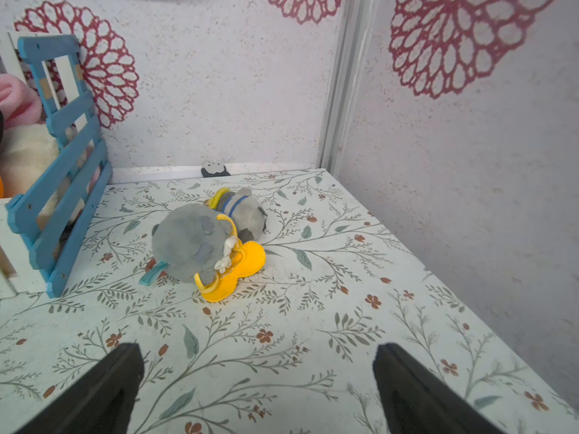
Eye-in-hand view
**Could you tell me how far apart the white-and-blue toy crib at (55,211) and the spot at (218,115) really are? Answer in a sentence.**
The Euclidean distance from the white-and-blue toy crib at (55,211) to the spot at (218,115) measures 31.6 cm.

**Tell me if the grey-and-yellow plush keychain at (208,243) is beyond 56 cm from the camera.**
no

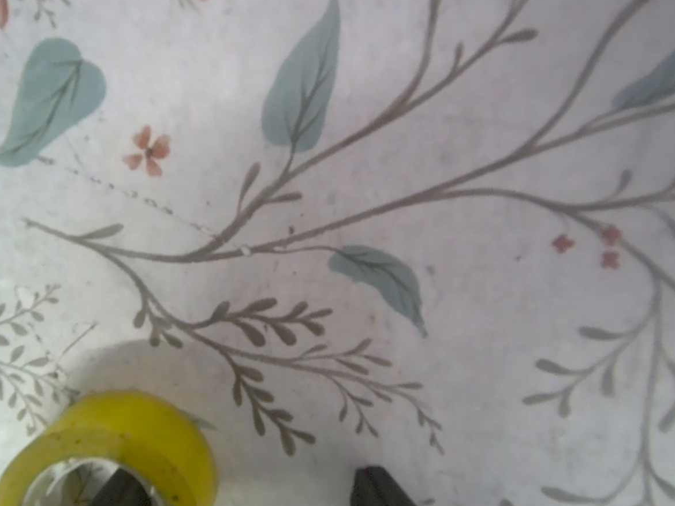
**Could you tell me how far apart the spot at (555,102) and the spot at (269,104) really are? Answer in a sentence.**
The Euclidean distance from the spot at (555,102) to the spot at (269,104) measures 6.2 cm.

**Tell me if the spot at (483,236) is beyond 6 cm from the camera.**
yes

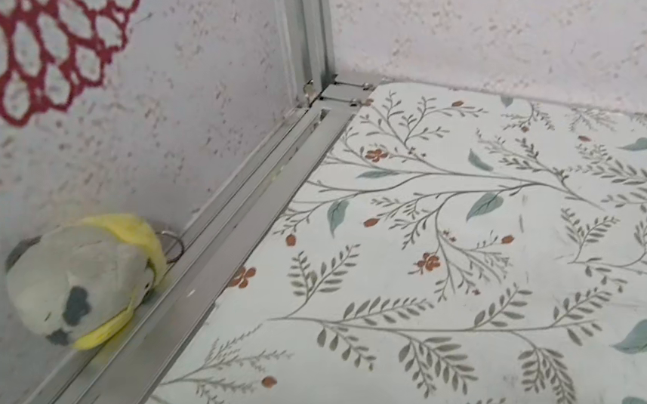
**Could you tell me how far apart the spot at (65,64) and the small plush at (83,280) really are? Answer in a sentence.**
The Euclidean distance from the spot at (65,64) to the small plush at (83,280) measures 11.1 cm.

**Tell me if the small plush at (83,280) is beyond 38 cm from the camera.**
no

